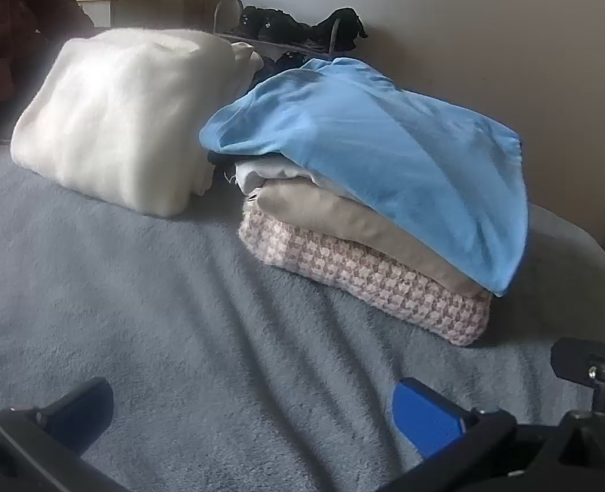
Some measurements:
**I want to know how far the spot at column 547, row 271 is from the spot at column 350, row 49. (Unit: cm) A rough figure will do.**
114 centimeters

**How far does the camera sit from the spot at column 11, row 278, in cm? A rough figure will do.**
36 centimeters

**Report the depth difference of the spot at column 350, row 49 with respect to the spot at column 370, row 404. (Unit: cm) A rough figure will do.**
105 centimeters

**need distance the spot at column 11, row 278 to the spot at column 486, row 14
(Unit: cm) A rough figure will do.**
148 centimeters

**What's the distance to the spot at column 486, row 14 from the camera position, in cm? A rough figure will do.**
120 centimeters

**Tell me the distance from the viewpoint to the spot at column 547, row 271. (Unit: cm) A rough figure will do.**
49 centimeters

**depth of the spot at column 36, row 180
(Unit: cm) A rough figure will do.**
49 centimeters

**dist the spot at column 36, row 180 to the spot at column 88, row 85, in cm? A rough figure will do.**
16 centimeters

